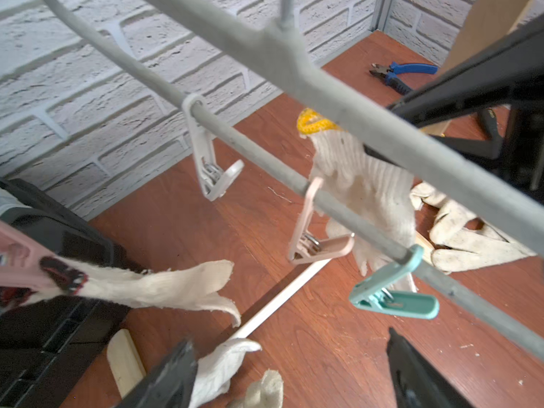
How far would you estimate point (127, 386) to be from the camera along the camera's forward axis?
0.330 meters

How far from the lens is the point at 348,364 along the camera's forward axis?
324 mm

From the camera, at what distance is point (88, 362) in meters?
0.344

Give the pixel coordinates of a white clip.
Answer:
[214, 171]

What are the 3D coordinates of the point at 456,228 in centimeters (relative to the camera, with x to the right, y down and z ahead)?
(29.4, 3.6, 36.3)

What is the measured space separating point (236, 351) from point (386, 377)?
20.3 cm

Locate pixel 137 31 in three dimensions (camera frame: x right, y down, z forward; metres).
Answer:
(-0.186, -0.226, 0.364)

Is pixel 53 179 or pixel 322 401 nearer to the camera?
pixel 322 401

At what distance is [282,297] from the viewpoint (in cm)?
35.4

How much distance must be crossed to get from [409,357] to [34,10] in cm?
45.3

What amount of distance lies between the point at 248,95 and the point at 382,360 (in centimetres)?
51.6

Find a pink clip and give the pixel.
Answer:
(311, 241)

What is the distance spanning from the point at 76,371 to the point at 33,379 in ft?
0.221

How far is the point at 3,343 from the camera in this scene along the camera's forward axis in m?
0.238

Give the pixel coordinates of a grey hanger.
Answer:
[358, 105]

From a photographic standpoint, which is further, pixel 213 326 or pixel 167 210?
pixel 167 210

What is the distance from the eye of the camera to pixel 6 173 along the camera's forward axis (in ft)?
1.207

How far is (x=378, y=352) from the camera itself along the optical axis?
1.067 ft

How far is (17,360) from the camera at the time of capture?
0.249m

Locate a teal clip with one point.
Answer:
(393, 294)

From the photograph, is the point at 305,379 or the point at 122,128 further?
the point at 122,128
